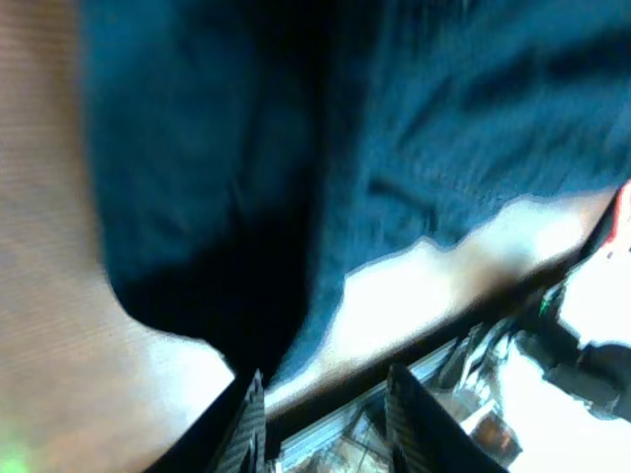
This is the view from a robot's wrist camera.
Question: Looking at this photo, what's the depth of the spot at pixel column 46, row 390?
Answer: about 15.5 centimetres

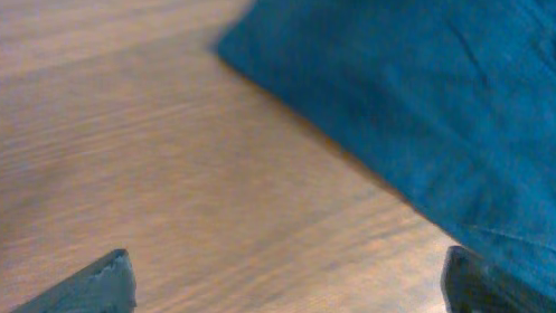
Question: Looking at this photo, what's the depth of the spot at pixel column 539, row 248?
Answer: about 31.5 centimetres

